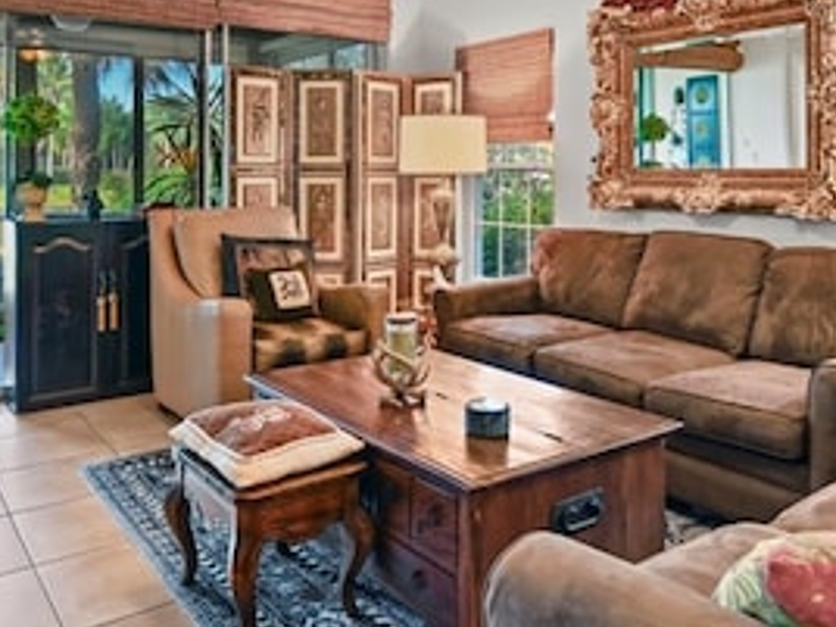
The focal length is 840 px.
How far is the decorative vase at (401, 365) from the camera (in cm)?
259.4
